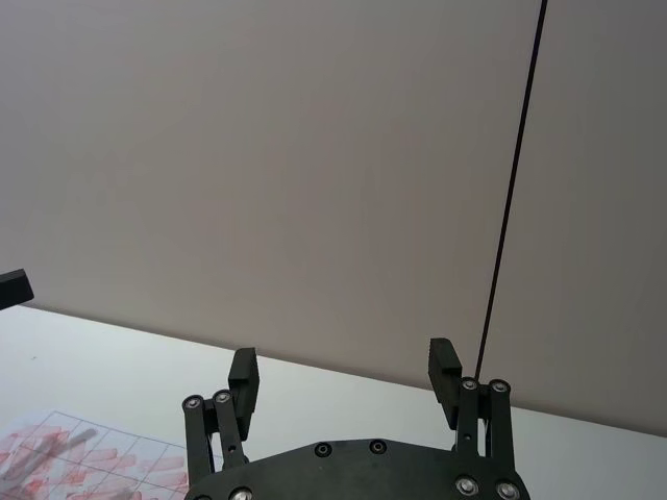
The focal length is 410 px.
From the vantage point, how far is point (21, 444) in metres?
0.381

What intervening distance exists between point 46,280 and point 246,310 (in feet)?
1.023

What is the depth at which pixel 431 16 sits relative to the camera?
1.249 ft

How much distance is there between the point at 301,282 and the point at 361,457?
0.389 m

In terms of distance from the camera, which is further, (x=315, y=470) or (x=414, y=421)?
(x=414, y=421)

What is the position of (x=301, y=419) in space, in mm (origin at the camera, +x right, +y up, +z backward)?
(-35, -173, -418)

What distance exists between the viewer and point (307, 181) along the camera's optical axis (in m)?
0.450

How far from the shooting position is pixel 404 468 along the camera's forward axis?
96 millimetres

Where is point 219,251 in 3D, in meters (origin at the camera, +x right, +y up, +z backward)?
(-0.142, -0.002, -0.500)

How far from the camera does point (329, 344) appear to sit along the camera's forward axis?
0.497 m

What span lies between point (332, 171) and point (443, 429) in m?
0.293

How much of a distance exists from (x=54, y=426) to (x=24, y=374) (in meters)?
0.100

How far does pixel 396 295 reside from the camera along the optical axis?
46.1 cm

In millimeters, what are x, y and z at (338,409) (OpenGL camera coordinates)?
(3, -169, -432)

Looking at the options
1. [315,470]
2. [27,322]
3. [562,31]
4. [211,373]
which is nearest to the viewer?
[315,470]

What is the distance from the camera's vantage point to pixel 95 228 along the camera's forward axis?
0.537 m

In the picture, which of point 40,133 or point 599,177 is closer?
point 599,177

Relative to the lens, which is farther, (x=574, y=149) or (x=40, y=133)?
(x=40, y=133)

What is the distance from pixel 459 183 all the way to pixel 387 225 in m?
0.085

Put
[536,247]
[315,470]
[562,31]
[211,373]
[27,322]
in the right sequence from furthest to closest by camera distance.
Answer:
[27,322], [211,373], [536,247], [562,31], [315,470]

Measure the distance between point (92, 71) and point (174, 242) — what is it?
0.220 meters

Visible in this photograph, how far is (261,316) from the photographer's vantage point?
510 millimetres

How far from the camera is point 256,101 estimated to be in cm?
44.0
